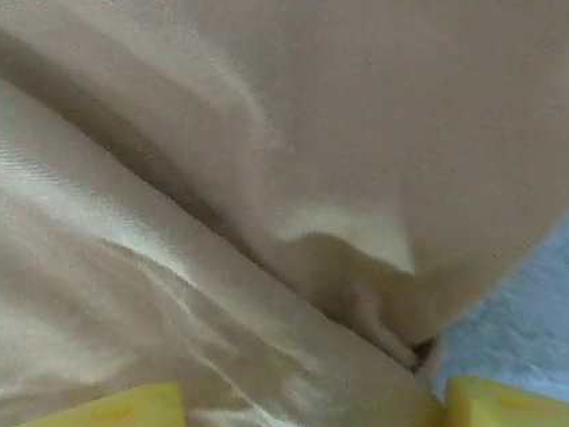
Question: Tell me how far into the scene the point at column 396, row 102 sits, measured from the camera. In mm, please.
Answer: 85 millimetres

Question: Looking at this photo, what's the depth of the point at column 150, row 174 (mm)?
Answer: 98 millimetres

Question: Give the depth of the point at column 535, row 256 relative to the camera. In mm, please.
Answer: 92 millimetres

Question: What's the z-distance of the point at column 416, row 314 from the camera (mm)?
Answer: 99 millimetres

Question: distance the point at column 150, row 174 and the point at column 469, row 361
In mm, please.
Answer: 71 millimetres

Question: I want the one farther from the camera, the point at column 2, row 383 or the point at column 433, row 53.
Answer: the point at column 2, row 383

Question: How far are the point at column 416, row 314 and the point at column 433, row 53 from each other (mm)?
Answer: 47 millimetres

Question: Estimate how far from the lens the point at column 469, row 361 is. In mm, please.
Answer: 102 millimetres

